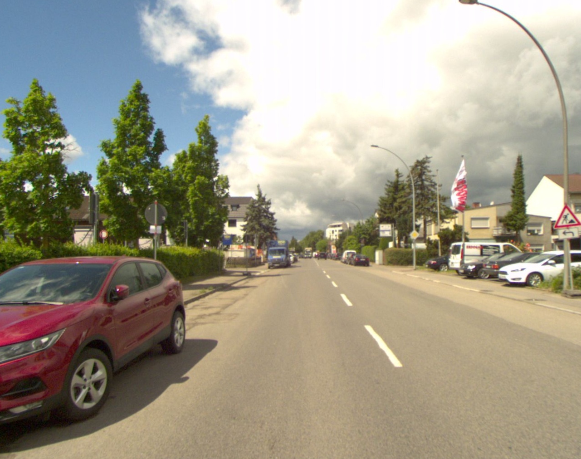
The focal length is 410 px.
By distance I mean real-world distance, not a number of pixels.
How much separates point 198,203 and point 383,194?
3435 cm

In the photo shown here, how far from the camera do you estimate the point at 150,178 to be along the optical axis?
1684cm

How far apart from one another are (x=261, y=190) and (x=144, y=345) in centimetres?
6345

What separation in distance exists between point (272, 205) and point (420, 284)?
50885 millimetres

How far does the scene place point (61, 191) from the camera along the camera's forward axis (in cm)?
1117

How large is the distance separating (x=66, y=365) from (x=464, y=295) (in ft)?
47.2

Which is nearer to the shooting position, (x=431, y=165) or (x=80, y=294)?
(x=80, y=294)

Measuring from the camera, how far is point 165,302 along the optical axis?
6.22m

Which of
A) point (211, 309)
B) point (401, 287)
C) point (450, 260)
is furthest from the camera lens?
point (450, 260)

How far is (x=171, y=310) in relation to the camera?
637 cm

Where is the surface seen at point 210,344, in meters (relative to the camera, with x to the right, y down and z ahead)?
(-1.55, 2.23, 7.90)

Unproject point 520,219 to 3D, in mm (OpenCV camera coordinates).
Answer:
(24547, -1052, 43137)

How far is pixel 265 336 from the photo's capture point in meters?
8.42

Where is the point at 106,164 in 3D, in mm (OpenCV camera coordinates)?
(-7362, -2566, 17115)

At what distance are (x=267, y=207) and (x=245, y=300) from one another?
53.3m

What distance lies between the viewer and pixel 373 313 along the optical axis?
1076 centimetres

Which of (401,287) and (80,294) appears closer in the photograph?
(80,294)

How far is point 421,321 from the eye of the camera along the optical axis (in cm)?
936

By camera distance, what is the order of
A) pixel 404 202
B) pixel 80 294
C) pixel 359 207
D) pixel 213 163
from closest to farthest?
pixel 80 294 → pixel 213 163 → pixel 404 202 → pixel 359 207

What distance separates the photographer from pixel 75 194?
1203cm

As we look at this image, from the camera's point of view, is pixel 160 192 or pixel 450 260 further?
pixel 450 260

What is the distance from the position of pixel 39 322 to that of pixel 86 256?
9.65 m

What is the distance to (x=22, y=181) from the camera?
11.5m
